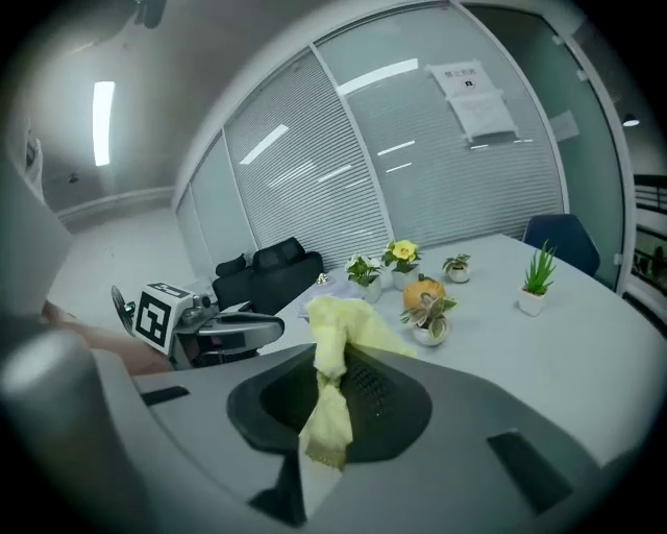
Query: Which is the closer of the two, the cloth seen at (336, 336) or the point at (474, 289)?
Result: The cloth seen at (336, 336)
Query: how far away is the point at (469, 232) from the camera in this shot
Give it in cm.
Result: 65.2cm
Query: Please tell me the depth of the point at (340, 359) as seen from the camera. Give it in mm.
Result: 91mm
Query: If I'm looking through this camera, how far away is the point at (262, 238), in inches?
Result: 51.5in
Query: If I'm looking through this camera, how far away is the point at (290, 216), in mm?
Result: 1103mm
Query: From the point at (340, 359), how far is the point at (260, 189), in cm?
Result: 139.6cm
